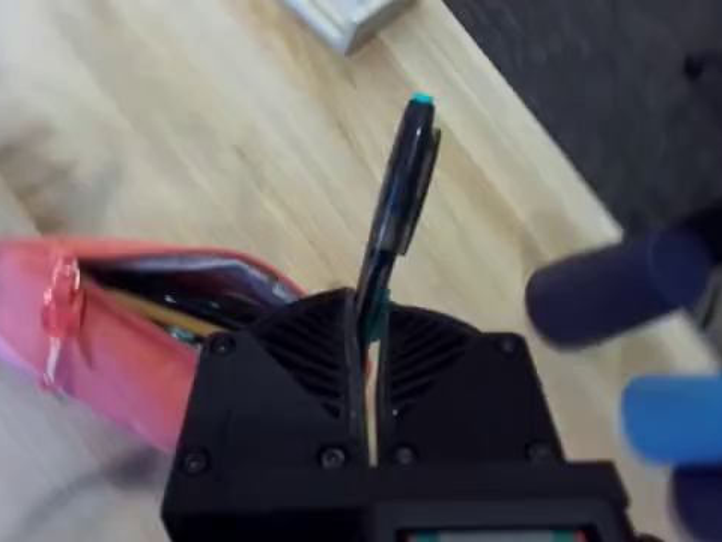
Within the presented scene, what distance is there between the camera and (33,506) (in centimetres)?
31.8

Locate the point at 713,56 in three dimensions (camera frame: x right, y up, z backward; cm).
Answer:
(129.4, 78.8, -199.8)

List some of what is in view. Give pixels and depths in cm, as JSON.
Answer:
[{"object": "dark pen", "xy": [396, 190], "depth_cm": 17.8}]

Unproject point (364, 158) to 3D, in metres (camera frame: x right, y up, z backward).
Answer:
(0.003, 0.092, -0.450)

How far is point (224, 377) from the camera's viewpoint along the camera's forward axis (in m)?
0.150

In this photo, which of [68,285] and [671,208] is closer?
[68,285]

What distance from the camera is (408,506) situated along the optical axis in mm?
108

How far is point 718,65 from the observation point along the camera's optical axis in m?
2.024

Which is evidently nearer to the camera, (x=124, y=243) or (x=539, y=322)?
(x=124, y=243)

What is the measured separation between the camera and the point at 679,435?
414 millimetres

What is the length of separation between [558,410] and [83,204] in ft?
1.270

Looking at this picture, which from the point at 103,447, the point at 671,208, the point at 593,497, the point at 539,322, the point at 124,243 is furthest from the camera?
the point at 671,208

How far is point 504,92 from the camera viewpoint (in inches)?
20.31

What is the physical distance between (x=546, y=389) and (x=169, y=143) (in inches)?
13.73

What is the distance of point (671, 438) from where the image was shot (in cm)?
42.1

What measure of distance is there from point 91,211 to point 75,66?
0.114 m

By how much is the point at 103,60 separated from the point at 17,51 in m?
0.056

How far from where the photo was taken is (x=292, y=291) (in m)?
0.305
